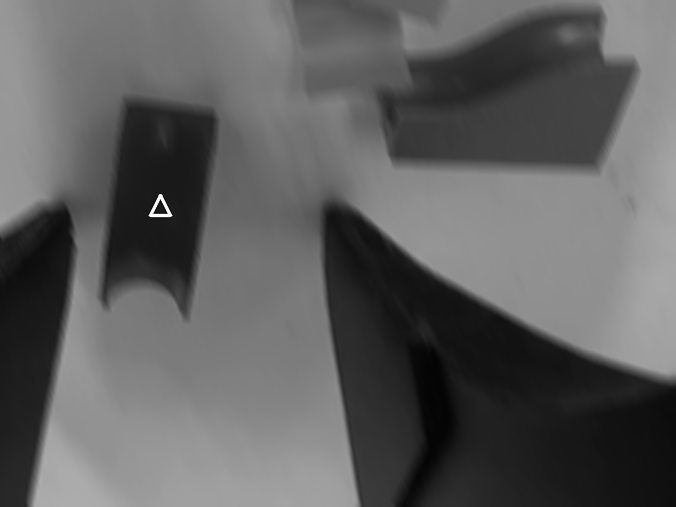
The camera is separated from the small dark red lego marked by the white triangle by 0.14 meters.
